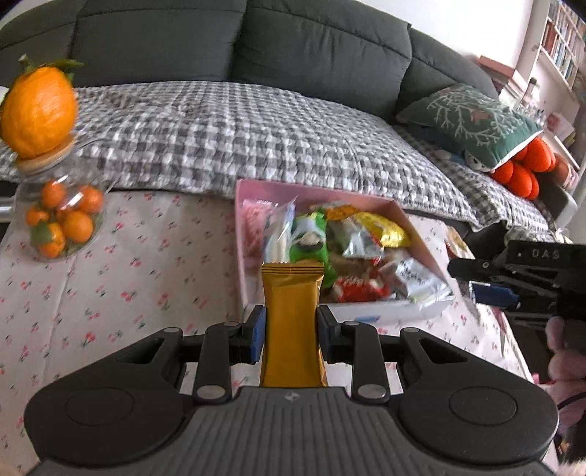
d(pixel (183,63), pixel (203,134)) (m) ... 0.490
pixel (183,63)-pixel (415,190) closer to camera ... pixel (415,190)
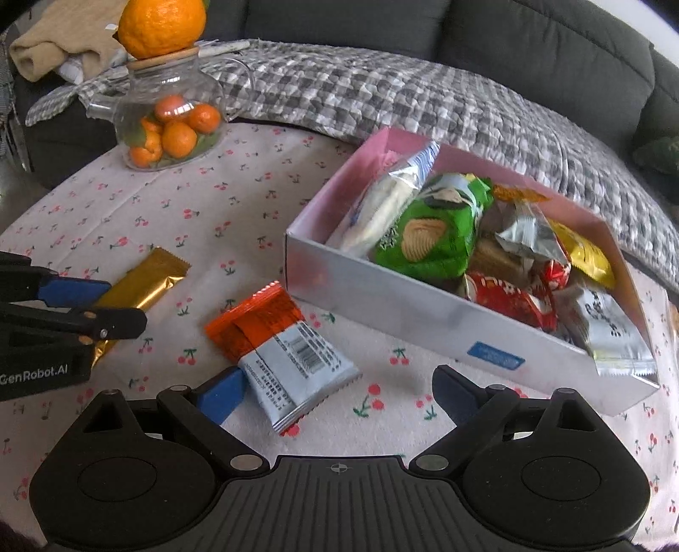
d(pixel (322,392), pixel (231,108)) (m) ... 0.362
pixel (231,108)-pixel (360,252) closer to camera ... pixel (360,252)
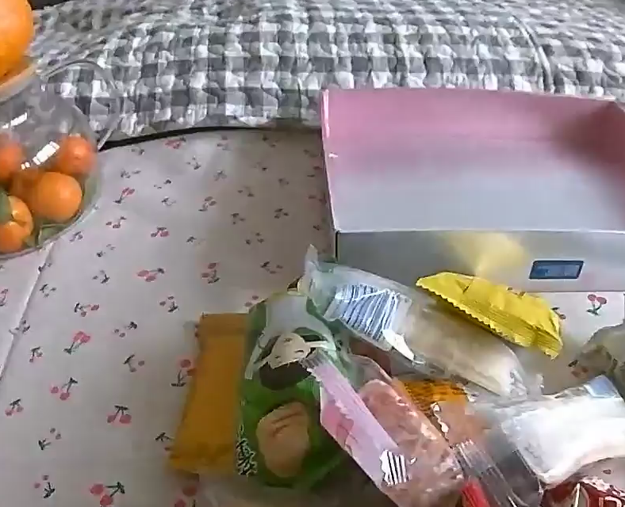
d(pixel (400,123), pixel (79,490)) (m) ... 0.358
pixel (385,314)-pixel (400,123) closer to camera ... pixel (385,314)
